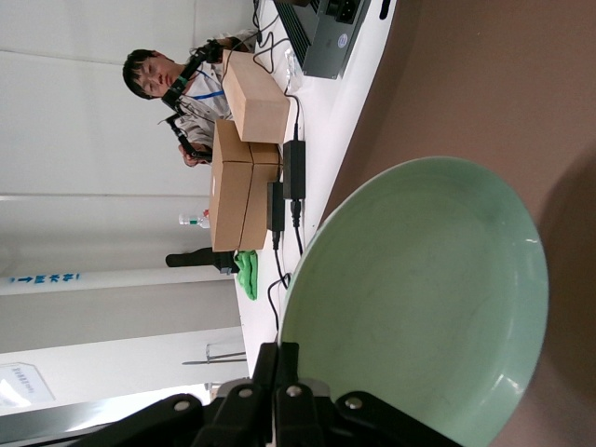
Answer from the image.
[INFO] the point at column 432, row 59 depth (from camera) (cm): 32
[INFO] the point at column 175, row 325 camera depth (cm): 234
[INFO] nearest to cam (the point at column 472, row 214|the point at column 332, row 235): point at column 332, row 235
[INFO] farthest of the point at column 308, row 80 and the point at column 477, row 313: point at column 308, row 80
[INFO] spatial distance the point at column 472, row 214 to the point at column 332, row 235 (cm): 8
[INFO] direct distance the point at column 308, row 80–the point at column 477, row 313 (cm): 53
